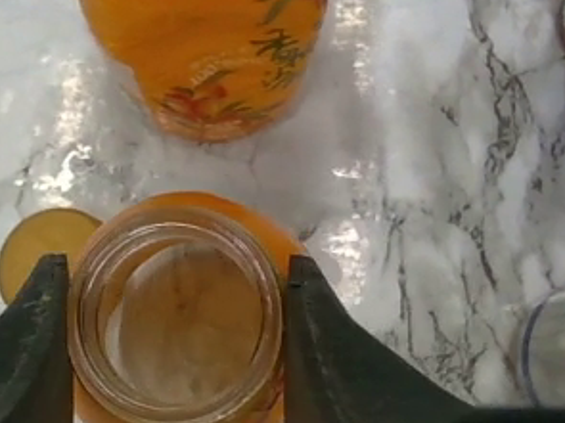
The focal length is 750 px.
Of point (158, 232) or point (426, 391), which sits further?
point (158, 232)

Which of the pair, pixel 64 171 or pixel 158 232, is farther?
pixel 64 171

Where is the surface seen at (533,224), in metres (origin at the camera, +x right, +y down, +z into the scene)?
(0.080, 0.004, 0.249)

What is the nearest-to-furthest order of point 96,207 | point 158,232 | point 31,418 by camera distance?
point 31,418, point 158,232, point 96,207

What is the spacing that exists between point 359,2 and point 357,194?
0.069m

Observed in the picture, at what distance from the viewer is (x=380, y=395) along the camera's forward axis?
83 millimetres

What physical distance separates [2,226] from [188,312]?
136mm

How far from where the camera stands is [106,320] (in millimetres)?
116

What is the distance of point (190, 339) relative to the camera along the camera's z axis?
5.24 inches

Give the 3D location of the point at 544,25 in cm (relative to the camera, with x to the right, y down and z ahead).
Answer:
(8.9, -6.4, 26.3)

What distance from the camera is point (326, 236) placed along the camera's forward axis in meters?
0.247

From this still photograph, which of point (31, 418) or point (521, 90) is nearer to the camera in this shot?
point (31, 418)

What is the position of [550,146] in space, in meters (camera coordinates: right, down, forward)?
(0.088, -0.022, 0.254)

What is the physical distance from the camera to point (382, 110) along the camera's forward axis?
0.839 feet

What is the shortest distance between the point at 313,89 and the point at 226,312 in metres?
0.138

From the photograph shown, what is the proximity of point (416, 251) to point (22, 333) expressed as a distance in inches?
6.49

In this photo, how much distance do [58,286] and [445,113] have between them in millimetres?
168

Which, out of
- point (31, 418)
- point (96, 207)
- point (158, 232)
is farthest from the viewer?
point (96, 207)

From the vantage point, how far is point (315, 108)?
255 mm

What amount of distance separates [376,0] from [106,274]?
6.68 inches

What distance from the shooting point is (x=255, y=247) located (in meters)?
0.136

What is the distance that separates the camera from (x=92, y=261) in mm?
131

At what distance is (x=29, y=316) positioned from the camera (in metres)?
0.106
